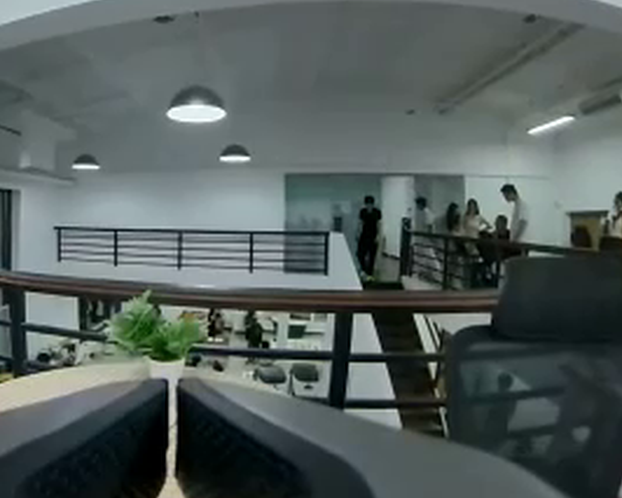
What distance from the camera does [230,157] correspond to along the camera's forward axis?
5483mm

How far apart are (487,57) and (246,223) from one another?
4.567m

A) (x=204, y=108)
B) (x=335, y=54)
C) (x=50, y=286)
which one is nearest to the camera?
(x=50, y=286)

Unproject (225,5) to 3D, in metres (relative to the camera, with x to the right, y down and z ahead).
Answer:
(-0.284, -1.001, 1.240)

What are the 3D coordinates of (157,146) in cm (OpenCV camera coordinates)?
(-260.8, -182.9, 562.2)

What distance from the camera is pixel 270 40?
383.9cm

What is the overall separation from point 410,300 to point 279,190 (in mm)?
5362

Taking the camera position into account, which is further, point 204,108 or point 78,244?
point 78,244

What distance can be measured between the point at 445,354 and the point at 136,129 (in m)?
6.222

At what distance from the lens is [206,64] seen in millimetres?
4202

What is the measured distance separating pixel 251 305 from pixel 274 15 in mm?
3388

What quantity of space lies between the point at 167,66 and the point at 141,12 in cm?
347.1

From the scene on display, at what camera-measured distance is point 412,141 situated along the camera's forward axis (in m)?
6.310

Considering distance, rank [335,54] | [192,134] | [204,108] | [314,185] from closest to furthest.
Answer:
[204,108]
[335,54]
[192,134]
[314,185]

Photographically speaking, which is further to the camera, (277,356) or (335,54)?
(335,54)

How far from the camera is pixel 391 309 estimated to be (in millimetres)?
1315

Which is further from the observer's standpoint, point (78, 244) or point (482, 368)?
point (78, 244)

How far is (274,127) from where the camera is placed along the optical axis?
19.553ft

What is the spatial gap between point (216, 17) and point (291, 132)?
2.885m

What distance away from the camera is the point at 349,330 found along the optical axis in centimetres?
131.0

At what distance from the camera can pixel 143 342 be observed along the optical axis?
0.840 m

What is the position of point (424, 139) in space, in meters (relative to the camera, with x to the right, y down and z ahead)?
(2.049, -1.856, 6.326)

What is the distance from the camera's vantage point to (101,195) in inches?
232.01
